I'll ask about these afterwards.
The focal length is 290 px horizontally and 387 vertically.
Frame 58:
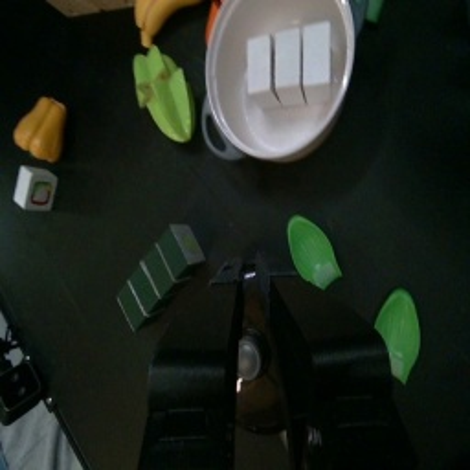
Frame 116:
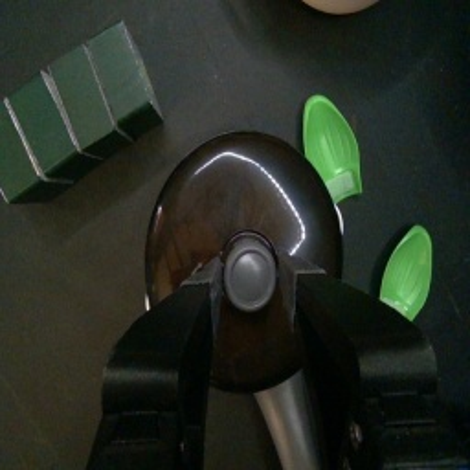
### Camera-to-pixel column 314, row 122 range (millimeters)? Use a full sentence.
From the viewpoint of this photo, pixel column 314, row 122 is 216 mm away.

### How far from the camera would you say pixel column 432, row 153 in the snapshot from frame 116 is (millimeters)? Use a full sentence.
Pixel column 432, row 153 in the snapshot from frame 116 sits 227 mm from the camera.

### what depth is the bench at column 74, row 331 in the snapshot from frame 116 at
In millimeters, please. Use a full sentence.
The bench at column 74, row 331 in the snapshot from frame 116 is at a depth of 221 mm.

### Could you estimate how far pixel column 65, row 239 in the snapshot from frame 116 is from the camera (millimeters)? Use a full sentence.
The z-distance from the camera to pixel column 65, row 239 in the snapshot from frame 116 is 218 mm.

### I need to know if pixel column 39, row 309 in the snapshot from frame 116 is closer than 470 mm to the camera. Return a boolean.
True

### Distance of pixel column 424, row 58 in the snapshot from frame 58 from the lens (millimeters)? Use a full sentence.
Along the camera's viewing axis, pixel column 424, row 58 in the snapshot from frame 58 is 248 mm out.

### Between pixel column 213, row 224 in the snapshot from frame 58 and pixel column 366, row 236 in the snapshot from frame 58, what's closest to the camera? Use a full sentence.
Of pixel column 213, row 224 in the snapshot from frame 58 and pixel column 366, row 236 in the snapshot from frame 58, the camera is closer to pixel column 366, row 236 in the snapshot from frame 58.

